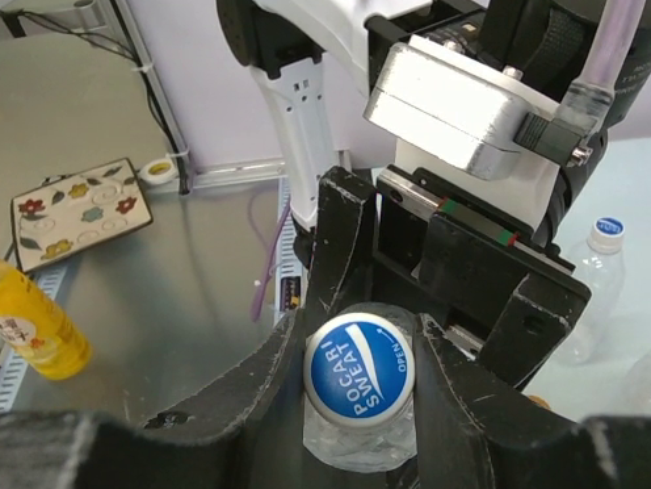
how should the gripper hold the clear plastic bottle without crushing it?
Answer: Light, even squeeze from both sides.
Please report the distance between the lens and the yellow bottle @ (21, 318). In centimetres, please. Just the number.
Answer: 60.2
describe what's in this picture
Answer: A wrist view of black gripper fingers around a clear bottle with a blue and white cap, with another robot arm behind it and a flowered plate or tray and a yellow bottle on the left of a metal table.
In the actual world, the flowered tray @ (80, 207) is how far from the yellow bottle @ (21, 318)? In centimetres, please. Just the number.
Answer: 35.5
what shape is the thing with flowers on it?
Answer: It's roughly square with flat sides.
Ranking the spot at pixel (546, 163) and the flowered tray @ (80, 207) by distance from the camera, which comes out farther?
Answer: flowered tray @ (80, 207)
